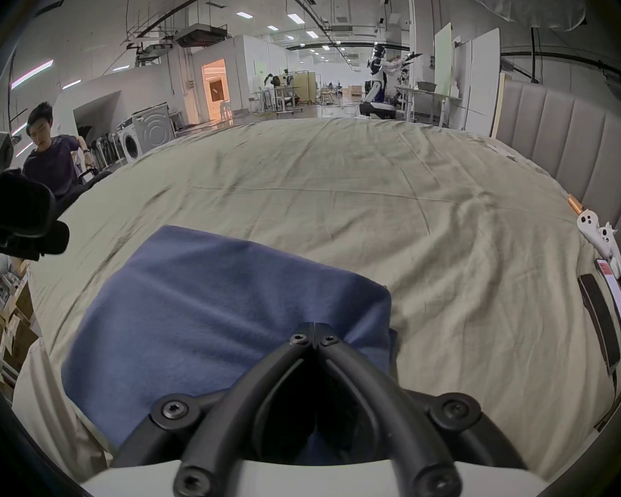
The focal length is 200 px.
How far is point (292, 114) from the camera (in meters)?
4.38

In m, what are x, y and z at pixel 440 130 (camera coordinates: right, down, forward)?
(0.564, -0.510, 0.668)

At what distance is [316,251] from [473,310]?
154mm

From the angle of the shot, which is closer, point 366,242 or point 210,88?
point 366,242

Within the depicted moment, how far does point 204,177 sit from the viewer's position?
14.31 inches

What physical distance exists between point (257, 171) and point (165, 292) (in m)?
0.28

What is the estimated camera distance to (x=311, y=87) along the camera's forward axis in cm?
523.8

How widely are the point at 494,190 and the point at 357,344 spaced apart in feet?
1.29

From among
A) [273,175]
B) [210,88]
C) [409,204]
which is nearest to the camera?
[409,204]

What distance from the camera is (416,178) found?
0.30 m

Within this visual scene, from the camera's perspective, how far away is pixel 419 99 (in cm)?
357.6

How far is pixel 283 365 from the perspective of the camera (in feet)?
0.23

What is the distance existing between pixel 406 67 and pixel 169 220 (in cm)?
718.2

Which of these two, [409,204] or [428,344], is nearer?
[428,344]

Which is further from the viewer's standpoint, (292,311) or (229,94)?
(229,94)

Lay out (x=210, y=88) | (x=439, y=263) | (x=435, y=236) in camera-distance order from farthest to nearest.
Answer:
(x=210, y=88)
(x=435, y=236)
(x=439, y=263)

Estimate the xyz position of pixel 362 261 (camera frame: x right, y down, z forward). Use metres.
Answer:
(0.047, 0.013, 0.182)

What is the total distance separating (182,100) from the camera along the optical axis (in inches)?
187.53

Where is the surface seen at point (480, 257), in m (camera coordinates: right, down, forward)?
(0.183, 0.012, 0.169)

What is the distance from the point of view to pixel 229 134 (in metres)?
0.72

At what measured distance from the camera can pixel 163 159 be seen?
0.59 m

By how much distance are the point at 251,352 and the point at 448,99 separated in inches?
177.97

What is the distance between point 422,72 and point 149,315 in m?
6.08
